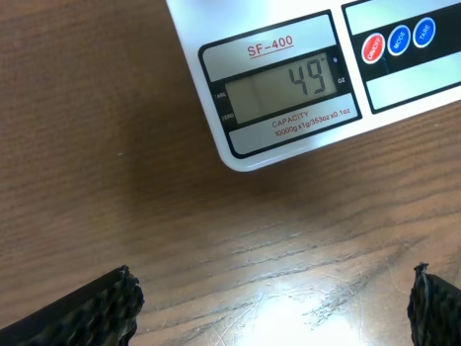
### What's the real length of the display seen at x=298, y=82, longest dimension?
5.1 cm

